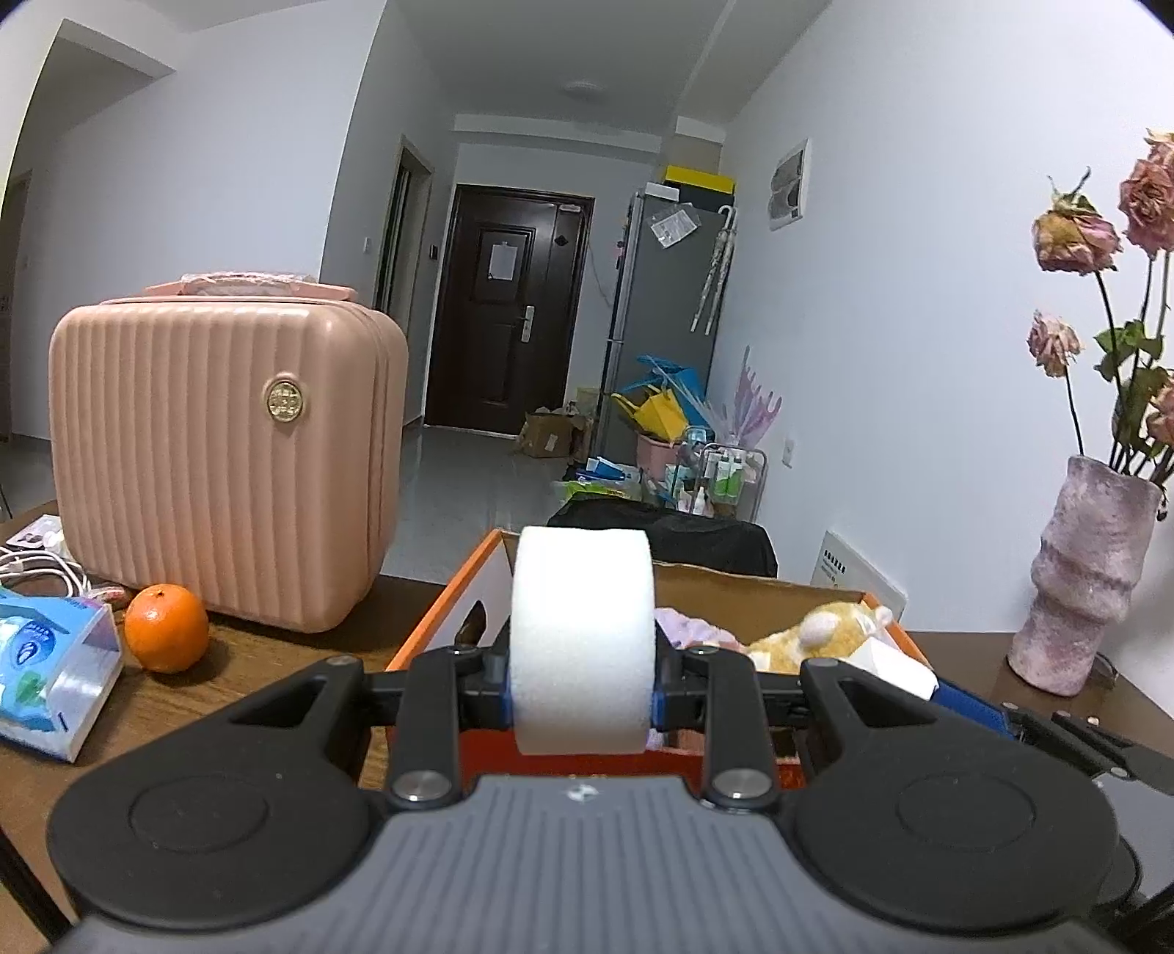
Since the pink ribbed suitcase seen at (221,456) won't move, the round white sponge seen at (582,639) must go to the left in the image to meet it.
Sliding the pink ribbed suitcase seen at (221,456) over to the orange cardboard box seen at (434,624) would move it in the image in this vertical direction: down.
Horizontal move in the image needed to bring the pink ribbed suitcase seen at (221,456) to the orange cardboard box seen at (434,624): right.
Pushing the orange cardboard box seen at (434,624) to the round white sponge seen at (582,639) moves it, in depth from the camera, closer
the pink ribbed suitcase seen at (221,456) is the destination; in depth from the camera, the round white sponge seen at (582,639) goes farther
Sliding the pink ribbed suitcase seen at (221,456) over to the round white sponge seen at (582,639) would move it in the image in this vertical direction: down.
